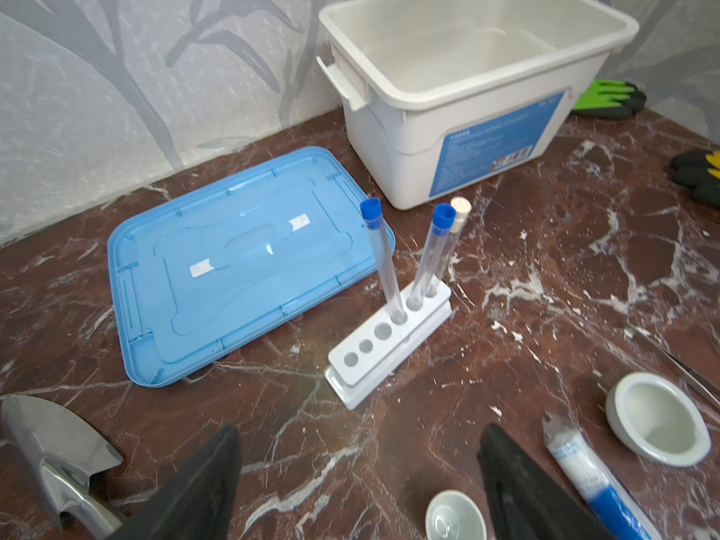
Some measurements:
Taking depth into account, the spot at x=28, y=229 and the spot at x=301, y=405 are 50 cm apart.
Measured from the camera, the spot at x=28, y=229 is 46 cm away.
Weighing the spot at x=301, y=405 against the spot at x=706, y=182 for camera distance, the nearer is the spot at x=301, y=405.
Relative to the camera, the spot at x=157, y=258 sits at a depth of 40 cm.
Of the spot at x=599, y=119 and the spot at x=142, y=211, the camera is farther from the spot at x=599, y=119.
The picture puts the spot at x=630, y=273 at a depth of 38 cm.
